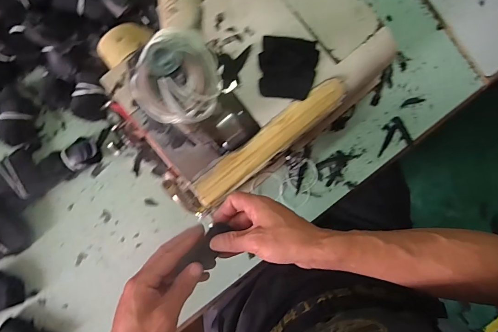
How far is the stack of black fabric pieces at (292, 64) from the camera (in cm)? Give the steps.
Edges: (289, 37), (289, 99)
Actual size: about 7.9 cm
Size in the image = 99 - 37 = 62 px
Focal length: about 330 px
Distance = focal length * actual size / size in the image = 330 * 7.9 / 62 = 42.0 cm
